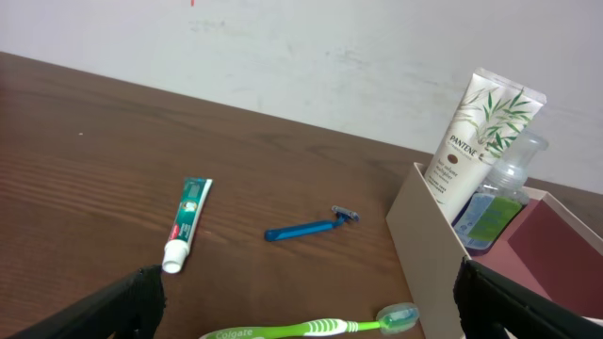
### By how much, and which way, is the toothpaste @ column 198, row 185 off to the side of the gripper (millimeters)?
122 mm left

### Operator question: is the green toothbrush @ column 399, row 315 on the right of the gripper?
Yep

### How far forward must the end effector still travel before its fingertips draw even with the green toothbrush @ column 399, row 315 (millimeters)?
113 mm

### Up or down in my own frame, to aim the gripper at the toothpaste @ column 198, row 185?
Down

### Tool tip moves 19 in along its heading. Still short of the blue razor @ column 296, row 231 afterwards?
Nope

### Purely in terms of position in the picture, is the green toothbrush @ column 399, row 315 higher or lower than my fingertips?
Lower

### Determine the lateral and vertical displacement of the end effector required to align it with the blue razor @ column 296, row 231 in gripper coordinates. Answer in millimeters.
8 mm left / 139 mm down

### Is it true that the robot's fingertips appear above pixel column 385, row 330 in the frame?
Yep

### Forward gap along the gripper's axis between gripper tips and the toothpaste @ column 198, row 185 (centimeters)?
24.0 cm

